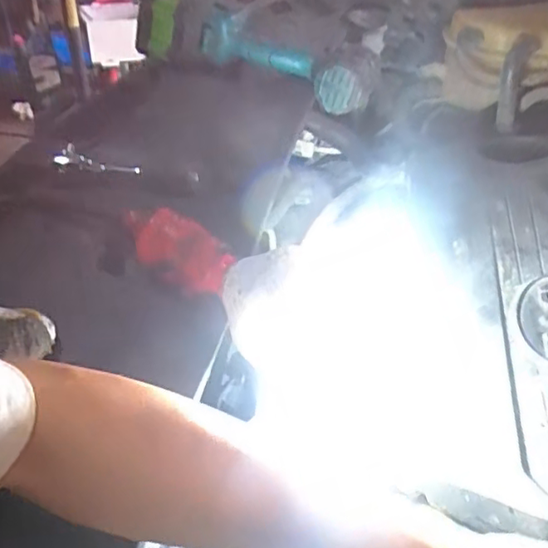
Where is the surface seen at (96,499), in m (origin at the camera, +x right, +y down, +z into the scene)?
(-0.084, 0.106, 0.286)

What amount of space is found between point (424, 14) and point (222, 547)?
2.893 feet

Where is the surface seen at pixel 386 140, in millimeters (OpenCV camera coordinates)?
(198, -235, 1054)

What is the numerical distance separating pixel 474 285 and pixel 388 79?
1.615 ft

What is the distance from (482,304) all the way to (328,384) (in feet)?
0.549

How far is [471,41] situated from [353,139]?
0.853 feet

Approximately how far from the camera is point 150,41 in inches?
25.06

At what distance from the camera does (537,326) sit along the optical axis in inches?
20.01

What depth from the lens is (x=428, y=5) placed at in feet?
3.049

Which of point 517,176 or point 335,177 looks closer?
point 517,176

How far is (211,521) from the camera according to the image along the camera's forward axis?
0.300m

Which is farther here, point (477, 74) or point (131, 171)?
point (477, 74)

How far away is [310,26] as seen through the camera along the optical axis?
0.826m

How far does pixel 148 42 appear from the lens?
643mm

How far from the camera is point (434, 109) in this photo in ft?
3.351

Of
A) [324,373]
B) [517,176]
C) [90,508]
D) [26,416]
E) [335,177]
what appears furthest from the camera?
[335,177]

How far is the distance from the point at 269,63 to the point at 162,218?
0.304 metres

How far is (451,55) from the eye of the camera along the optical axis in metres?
0.855

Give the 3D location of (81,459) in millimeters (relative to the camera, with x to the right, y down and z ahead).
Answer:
(-89, 86, 280)

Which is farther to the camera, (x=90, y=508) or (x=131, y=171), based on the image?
(x=131, y=171)

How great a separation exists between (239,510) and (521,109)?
74.8cm

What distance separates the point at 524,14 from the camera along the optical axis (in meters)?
0.813

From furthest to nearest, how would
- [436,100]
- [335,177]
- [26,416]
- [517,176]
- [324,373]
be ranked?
[335,177], [436,100], [517,176], [324,373], [26,416]
